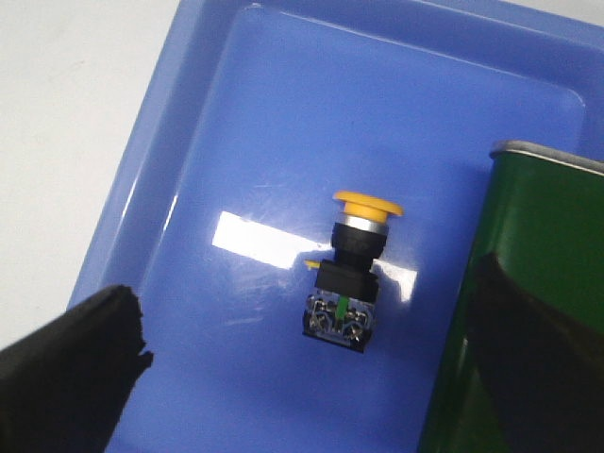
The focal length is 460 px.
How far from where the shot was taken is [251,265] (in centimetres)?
27.1

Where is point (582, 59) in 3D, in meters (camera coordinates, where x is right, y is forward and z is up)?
(0.147, 0.246, 0.077)

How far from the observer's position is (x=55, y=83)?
29.5cm

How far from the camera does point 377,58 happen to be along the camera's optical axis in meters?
0.28

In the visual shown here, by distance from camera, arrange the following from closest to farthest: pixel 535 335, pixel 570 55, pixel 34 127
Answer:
1. pixel 535 335
2. pixel 570 55
3. pixel 34 127

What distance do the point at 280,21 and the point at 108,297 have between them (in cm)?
22.6

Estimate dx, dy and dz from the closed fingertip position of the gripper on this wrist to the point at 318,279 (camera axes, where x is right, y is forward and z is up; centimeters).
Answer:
(0.9, 12.5, -0.5)

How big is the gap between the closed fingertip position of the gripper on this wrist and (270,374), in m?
0.16

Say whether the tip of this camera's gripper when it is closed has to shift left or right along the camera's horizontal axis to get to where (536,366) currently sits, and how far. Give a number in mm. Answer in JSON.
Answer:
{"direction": "right", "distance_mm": 43}

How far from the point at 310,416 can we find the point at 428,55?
0.22 metres

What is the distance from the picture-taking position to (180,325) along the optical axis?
26.9 cm

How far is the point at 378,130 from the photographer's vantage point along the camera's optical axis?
0.27m

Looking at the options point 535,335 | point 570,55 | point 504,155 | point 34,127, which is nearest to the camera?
point 535,335

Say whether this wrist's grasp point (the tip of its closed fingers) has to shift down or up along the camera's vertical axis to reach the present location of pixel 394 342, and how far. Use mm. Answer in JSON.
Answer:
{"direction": "down", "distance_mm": 42}

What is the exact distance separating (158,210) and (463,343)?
6.88 inches

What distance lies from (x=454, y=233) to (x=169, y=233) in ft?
0.54

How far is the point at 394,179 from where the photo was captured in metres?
0.27

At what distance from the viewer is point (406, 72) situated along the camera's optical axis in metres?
0.28

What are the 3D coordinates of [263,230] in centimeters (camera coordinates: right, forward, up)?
(-2.3, 27.3, -1.4)

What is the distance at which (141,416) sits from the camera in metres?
0.27

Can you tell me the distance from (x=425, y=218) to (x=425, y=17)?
0.11 m

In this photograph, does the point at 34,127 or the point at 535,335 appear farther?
the point at 34,127

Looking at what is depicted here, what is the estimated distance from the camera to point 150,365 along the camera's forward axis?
0.27 meters

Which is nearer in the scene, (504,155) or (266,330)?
(504,155)

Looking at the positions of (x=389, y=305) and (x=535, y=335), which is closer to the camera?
(x=535, y=335)

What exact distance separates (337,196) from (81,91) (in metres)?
0.18

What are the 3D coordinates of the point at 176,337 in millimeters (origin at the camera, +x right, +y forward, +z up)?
(-73, 269, -75)
